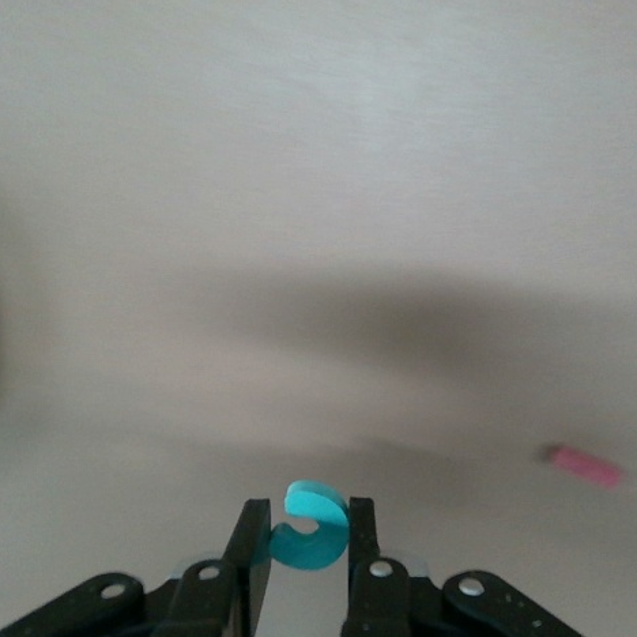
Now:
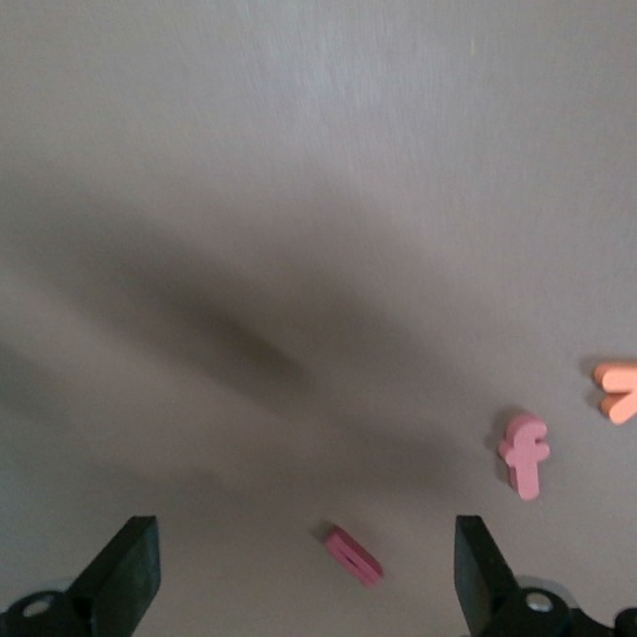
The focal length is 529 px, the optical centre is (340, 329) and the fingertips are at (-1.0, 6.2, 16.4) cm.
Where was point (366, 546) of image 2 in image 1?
[595, 452]
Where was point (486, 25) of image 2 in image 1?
out of view
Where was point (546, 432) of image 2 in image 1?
out of view
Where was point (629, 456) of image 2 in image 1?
out of view
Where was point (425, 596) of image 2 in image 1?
out of view
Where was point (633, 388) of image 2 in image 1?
out of view
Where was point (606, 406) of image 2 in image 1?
out of view
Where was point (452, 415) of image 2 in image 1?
[611, 299]
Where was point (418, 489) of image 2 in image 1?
[613, 382]
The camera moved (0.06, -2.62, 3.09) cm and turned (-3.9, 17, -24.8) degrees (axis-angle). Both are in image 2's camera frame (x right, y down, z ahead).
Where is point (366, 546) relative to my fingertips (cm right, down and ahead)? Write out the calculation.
Same point in image 1: (595, 452)
Lens distortion: small
With the camera's turn undone = (595, 452) rotated by (3.9, -17, 24.8) degrees = (364, 463)
Shift in y = 463 - 546 = -83 px
Pixels from centre = 463 - 329 = 134 px
Depth = (focal length * move down - pixels from centre * move ahead) / shift = (529 * (-2.62) - 134 * 3.09) / (-83) = (-1385.98 - 414.06) / (-83) = -1800.04 / (-83) = 21.7 cm
Right of the camera = (x - centre x) * depth / focal length = (366 - 340) * 21.7 / 529 = 1.1 cm
Down from the camera = (y - centre y) * depth / focal length = (546 - 329) * 21.7 / 529 = 8.9 cm
From the fingertips = (right, down, depth) - fingertips = (1.1, 8.9, 21.7) - (-1.0, 6.2, 16.4) = (2.1, 2.7, 5.3) cm
Between the fingers? no
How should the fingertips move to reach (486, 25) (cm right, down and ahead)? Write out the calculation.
Same point in image 1: out of view, so can't triangulate
Estimated depth ≈ 16.2 cm
Right of the camera = (x - centre x) * depth / focal length = (486 - 340) * 16.2 / 529 = 4.5 cm
Down from the camera = (y - centre y) * depth / focal length = (25 - 329) * 16.2 / 529 = -9.3 cm
From the fingertips = (right, down, depth) - fingertips = (4.5, -9.3, 16.2) - (-1.0, 6.2, 16.4) = (5.5, -15.5, -0.2) cm
Between the fingers? no
